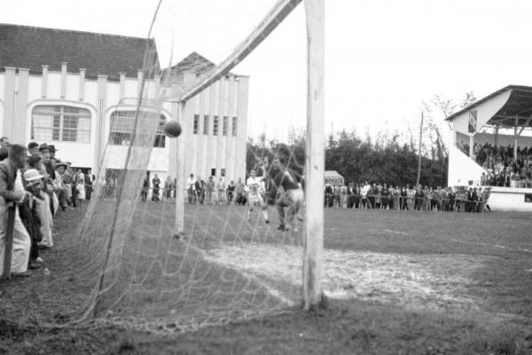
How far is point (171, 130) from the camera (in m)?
7.574
